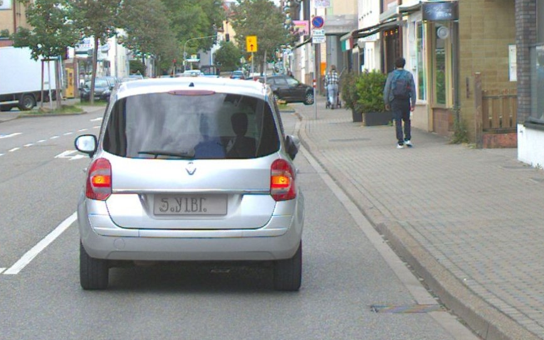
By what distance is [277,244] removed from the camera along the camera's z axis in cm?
1493

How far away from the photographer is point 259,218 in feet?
49.2

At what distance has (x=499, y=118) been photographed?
39.8 m

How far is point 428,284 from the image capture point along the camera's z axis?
1657cm

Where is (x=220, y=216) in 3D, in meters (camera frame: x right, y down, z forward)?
(-0.36, 0.32, 15.02)

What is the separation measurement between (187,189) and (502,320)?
9.48 feet

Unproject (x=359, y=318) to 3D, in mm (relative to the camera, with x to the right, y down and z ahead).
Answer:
(580, 979, 14280)

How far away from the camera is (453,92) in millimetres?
48147

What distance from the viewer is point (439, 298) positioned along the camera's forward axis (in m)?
15.7

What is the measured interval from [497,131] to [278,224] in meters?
25.1

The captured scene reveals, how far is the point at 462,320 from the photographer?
14.2 meters

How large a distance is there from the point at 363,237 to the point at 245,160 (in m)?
6.08

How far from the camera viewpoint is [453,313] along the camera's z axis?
1474cm

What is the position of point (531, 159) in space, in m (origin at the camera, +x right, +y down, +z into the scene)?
(4.09, -0.18, 33.95)

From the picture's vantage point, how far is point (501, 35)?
4204 cm
